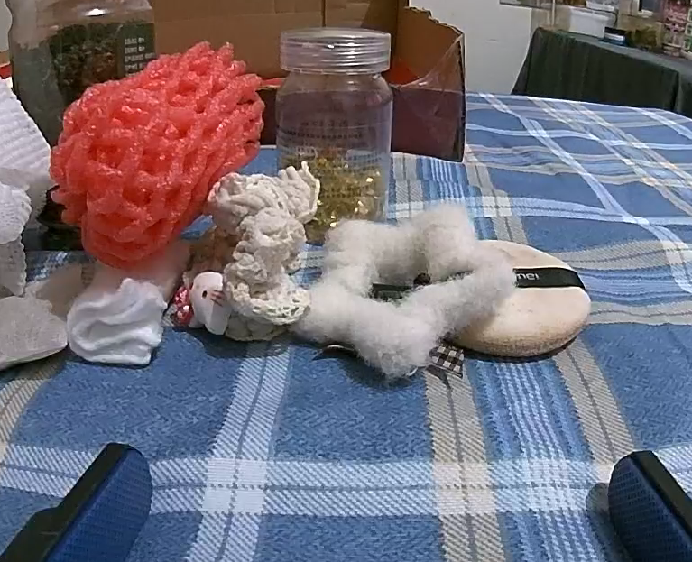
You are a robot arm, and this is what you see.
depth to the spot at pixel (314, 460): 114mm
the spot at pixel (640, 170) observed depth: 310mm
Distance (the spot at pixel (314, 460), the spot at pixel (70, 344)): 77mm
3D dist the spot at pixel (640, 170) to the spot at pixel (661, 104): 529mm
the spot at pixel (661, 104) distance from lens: 709mm
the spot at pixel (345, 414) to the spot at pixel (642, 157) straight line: 313mm
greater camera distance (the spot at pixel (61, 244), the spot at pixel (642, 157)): the spot at pixel (642, 157)
